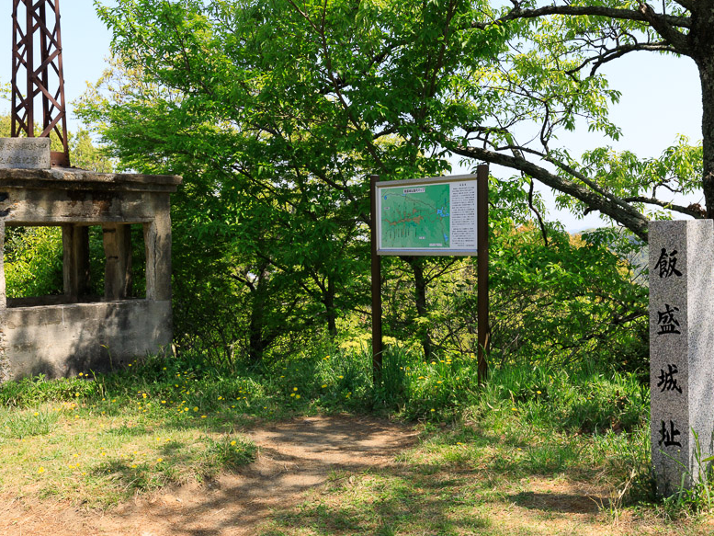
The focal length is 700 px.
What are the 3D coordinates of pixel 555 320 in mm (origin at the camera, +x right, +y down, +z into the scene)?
(2865, 756, 10090)

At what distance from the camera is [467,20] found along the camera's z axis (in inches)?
369

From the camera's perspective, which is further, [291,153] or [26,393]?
[291,153]

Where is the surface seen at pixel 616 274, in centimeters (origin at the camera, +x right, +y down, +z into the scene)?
(380, 9, 1025)

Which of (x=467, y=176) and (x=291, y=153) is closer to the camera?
(x=467, y=176)

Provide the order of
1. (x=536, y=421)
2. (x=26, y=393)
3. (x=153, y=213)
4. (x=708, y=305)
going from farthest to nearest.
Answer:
1. (x=153, y=213)
2. (x=26, y=393)
3. (x=536, y=421)
4. (x=708, y=305)

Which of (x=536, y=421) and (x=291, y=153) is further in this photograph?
(x=291, y=153)

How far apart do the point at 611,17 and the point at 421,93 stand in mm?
3261

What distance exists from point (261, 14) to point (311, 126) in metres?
1.78

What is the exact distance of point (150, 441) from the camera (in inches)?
240

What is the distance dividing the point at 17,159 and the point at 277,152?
136 inches

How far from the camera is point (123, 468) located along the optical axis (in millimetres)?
5335

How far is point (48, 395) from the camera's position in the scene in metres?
7.73

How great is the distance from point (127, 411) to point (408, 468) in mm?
3284

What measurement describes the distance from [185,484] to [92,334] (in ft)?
12.6

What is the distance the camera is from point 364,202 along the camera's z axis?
31.8 ft

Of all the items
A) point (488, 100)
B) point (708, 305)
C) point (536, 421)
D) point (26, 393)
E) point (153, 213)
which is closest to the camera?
point (708, 305)

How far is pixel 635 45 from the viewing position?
10888 millimetres

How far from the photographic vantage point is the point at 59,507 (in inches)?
194

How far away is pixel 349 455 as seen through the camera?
595 cm

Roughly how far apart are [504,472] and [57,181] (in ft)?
19.3

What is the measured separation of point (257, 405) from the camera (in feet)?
24.4

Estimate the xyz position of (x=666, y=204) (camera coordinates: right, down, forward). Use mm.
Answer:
(4697, -961, 10592)
